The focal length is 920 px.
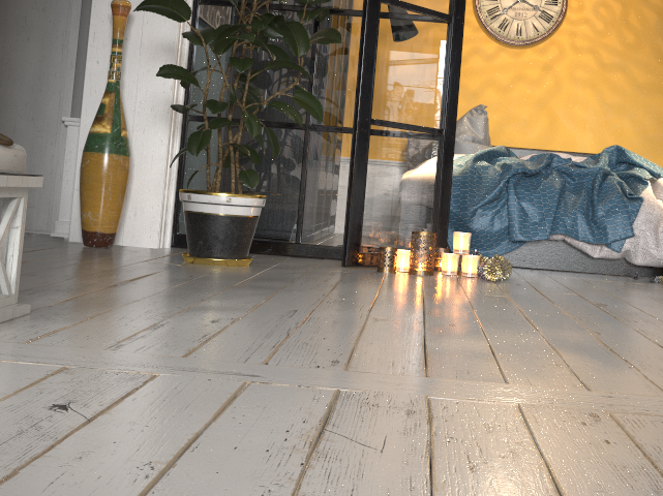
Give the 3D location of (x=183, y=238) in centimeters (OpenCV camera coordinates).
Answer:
(-71, -5, 455)

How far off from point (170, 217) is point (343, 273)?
1088mm

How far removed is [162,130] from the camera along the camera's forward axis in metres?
4.38

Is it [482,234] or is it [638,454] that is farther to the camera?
[482,234]

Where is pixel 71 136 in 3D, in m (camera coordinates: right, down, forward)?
(-1.30, -0.56, 4.67)

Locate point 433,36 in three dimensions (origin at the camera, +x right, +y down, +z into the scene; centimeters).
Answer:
(48, -100, 424)

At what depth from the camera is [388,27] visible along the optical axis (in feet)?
13.3

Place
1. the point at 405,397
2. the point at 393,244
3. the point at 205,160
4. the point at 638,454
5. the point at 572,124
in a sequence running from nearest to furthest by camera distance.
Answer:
the point at 638,454 < the point at 405,397 < the point at 393,244 < the point at 205,160 < the point at 572,124

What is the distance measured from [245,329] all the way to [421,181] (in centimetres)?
221

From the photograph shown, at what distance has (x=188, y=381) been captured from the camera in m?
1.62

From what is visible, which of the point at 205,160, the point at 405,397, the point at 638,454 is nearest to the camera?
the point at 638,454

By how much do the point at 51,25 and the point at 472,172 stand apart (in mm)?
2340

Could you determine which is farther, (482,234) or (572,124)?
(572,124)

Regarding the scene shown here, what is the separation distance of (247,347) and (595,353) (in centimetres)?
85

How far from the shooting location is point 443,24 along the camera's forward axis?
4.28 m

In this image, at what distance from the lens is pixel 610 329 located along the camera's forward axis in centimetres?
269

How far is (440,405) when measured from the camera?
157 centimetres

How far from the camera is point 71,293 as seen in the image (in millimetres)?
2608

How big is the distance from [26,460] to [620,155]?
4.68m

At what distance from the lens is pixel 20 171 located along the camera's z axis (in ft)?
7.07

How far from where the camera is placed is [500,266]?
3.96m

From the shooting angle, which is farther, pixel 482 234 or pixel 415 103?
pixel 482 234

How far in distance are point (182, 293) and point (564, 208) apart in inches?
103
